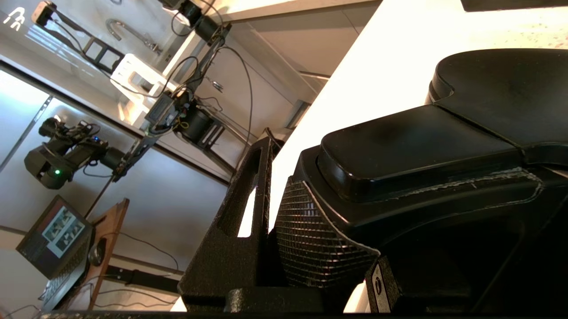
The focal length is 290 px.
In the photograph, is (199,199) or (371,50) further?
(199,199)

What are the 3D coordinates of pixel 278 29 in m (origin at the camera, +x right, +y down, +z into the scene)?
(-0.020, -0.464, 0.989)

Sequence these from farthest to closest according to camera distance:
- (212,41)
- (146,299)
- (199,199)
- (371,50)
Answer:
(199,199)
(146,299)
(212,41)
(371,50)

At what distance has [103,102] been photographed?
58.14 inches

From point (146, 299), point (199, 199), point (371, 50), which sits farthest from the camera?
point (199, 199)

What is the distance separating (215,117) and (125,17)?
3.284 feet

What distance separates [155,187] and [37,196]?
0.492 m

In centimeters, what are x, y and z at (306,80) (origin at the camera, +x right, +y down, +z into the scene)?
(10.3, -38.8, 134.3)

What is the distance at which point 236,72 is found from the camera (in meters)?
1.410

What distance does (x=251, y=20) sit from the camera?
1053 millimetres

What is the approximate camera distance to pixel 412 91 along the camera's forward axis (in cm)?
36.4

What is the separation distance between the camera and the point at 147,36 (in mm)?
1704

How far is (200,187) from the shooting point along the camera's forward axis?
1.644 metres

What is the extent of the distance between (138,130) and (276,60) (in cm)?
72.3

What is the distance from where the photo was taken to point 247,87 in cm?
147.6

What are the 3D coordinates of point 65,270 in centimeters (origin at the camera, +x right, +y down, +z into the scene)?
(-81.5, 39.8, 106.8)

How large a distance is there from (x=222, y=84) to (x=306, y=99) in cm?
49.9

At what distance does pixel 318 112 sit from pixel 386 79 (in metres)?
0.114

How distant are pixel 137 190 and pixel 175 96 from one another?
2.253 ft

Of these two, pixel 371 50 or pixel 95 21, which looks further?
pixel 95 21

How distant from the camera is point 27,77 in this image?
111.4 cm

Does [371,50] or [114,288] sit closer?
[371,50]

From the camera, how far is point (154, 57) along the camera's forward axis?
1756 millimetres
